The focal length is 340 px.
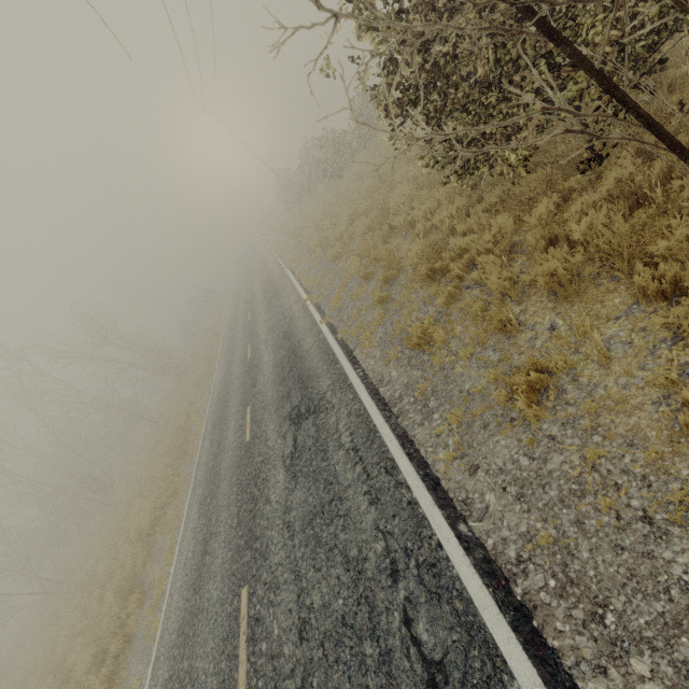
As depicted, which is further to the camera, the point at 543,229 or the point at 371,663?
the point at 543,229

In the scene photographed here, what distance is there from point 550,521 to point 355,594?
242cm

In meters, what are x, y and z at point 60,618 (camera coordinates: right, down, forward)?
(-14.01, 13.53, 17.02)

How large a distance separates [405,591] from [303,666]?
5.54 ft

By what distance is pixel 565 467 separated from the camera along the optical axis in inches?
130

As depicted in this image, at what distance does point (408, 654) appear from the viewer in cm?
328

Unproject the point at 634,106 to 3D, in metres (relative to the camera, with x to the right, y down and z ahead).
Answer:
(2.31, -1.90, 2.74)

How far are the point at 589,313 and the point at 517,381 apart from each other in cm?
122

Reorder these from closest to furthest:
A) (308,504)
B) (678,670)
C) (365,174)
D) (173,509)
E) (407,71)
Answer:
1. (678,670)
2. (407,71)
3. (308,504)
4. (173,509)
5. (365,174)

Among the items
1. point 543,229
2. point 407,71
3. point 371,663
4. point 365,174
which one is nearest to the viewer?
point 371,663

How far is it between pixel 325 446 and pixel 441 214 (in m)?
5.85

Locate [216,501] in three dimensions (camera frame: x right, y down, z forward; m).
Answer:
(-3.32, 4.07, 8.95)

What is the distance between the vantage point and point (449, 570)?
3.46 metres

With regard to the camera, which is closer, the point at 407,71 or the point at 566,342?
the point at 566,342

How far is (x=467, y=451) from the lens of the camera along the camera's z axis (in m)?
4.23

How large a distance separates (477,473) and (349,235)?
1115cm

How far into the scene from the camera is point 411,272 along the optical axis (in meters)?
7.99

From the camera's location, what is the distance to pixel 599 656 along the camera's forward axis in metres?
2.46

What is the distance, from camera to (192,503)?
35.0ft

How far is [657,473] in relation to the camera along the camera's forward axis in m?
2.77

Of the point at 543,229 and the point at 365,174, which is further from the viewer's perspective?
the point at 365,174

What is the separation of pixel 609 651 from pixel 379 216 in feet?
33.9

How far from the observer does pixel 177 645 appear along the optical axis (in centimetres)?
667
